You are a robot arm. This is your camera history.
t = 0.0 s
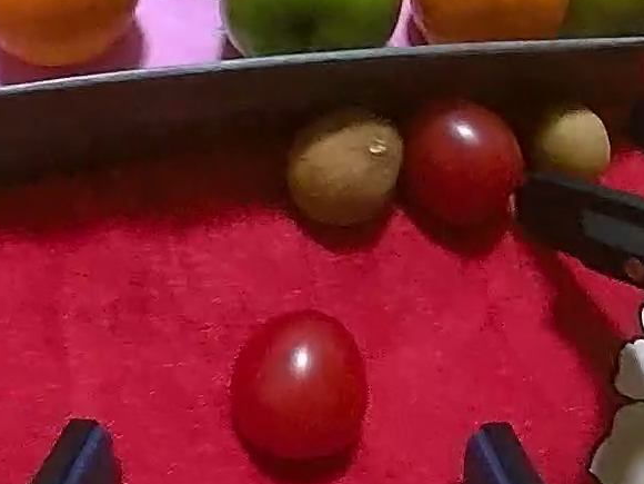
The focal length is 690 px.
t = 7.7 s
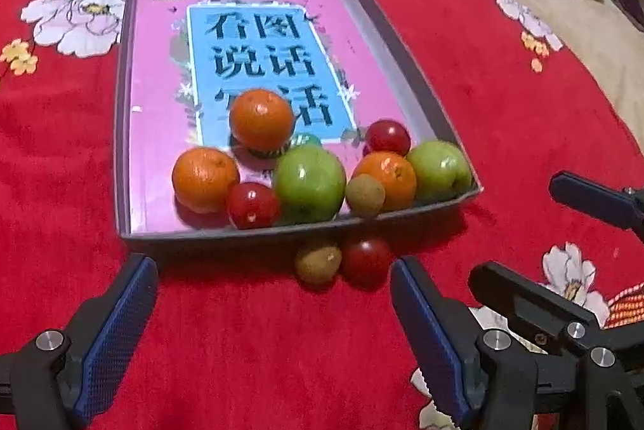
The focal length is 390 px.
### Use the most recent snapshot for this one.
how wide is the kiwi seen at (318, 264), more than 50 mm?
no

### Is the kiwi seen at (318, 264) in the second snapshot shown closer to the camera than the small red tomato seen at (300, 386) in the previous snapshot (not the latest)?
no

